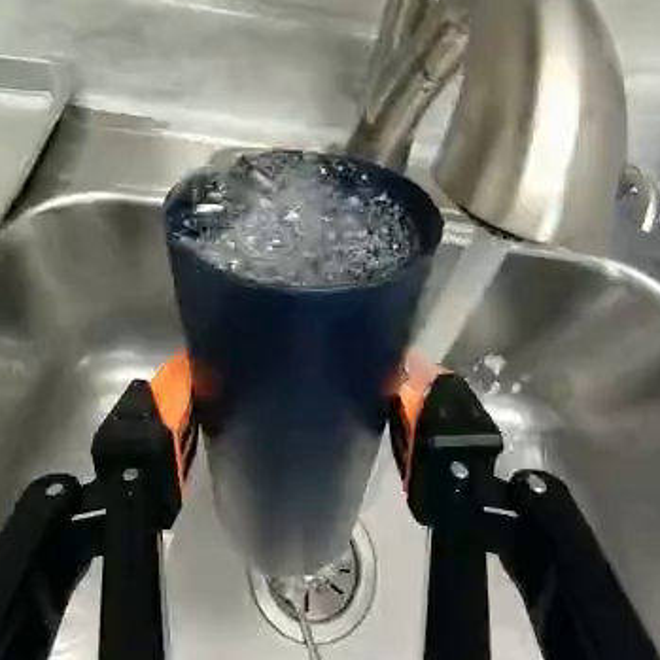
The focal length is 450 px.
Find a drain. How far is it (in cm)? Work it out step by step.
Position in the image: (333, 598)
Edge pixels: (265, 616), (375, 571)
Span in the image = √((375 − 265)² + (616 − 571)²) = 119 px
Real span ≈ 10.2 cm
Distance from the camera = focal length × real span / span in the image = 450 × 10.2 / 119 = 38.6 cm
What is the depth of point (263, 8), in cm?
37.1
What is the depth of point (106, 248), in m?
0.371
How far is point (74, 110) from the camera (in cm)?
40.1
